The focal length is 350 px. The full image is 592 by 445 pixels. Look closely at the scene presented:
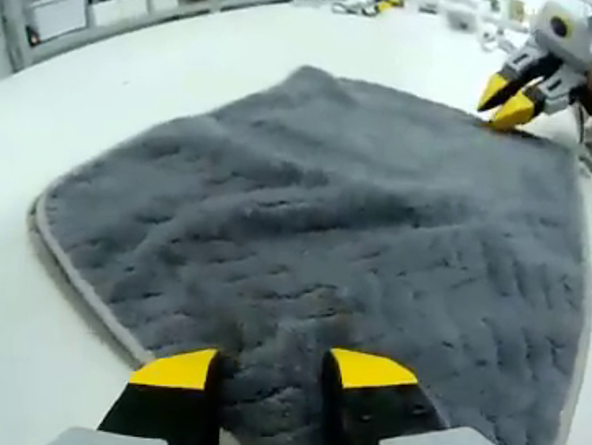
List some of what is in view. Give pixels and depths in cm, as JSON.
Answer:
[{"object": "grey plush towel", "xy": [344, 218], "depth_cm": 18.9}]

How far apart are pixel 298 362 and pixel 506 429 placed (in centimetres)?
8.9

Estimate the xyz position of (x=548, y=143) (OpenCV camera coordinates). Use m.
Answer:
(0.266, -0.076, 0.284)

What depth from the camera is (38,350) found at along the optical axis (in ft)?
0.420

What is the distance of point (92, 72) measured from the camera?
0.517m

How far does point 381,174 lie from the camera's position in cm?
23.3

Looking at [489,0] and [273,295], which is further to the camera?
[489,0]

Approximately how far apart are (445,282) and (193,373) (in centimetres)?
12.1

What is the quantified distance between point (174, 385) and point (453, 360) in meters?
0.106

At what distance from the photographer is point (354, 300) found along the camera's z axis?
148 millimetres

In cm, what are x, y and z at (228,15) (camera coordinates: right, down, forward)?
(-23.3, -74.4, 107.4)

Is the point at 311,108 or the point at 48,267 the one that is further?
the point at 311,108

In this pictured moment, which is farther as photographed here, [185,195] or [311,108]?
[311,108]

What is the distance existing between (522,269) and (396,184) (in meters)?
0.094

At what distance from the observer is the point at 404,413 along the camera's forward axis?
0.075 metres

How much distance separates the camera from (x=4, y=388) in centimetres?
10.7

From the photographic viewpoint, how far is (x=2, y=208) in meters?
0.210

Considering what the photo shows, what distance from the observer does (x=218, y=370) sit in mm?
106
